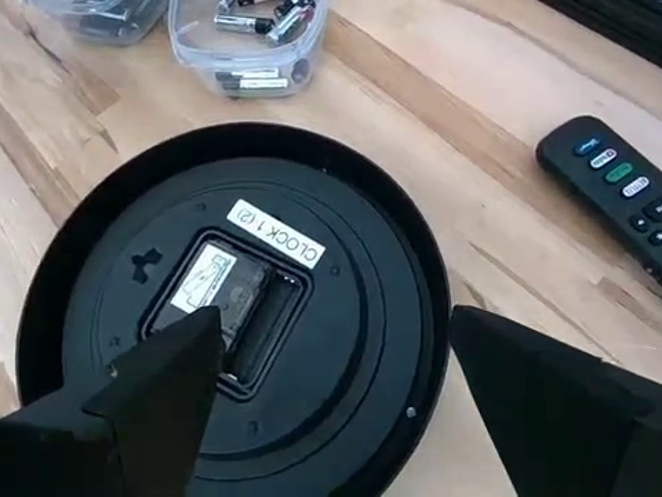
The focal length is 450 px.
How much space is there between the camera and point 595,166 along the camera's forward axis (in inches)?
9.51

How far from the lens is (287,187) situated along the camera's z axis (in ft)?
0.737

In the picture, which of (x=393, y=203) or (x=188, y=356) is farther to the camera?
(x=393, y=203)

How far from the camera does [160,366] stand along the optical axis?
0.070 metres

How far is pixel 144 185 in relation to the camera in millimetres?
230

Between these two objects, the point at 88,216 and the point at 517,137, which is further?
the point at 517,137

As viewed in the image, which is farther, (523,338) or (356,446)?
(356,446)

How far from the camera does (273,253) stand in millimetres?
210

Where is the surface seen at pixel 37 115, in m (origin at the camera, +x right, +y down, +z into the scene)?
(-0.211, -0.096, 0.306)

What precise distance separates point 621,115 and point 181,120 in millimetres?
272

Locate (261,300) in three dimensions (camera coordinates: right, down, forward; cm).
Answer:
(-3.2, 2.3, 20.3)

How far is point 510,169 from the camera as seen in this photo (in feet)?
0.869

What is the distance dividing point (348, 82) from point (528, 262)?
0.159m

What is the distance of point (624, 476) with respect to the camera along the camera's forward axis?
0.205ft

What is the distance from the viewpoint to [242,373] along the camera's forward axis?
0.624ft

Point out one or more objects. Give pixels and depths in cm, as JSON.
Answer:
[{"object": "clock", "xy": [86, 291], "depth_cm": 21.0}]

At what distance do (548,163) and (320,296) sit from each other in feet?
0.485

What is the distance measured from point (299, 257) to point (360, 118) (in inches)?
4.72
